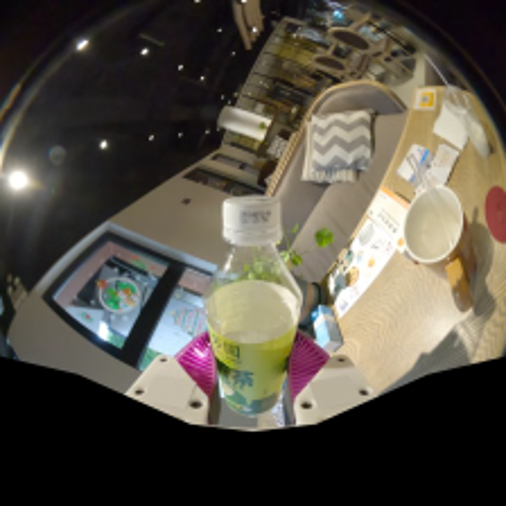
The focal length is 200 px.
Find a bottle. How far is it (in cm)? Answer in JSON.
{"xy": [251, 303], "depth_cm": 8.7}
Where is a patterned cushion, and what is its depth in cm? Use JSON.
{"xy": [337, 145], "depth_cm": 90.0}
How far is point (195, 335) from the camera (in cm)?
139.2
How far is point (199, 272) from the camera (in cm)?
196.5
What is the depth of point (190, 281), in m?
1.819
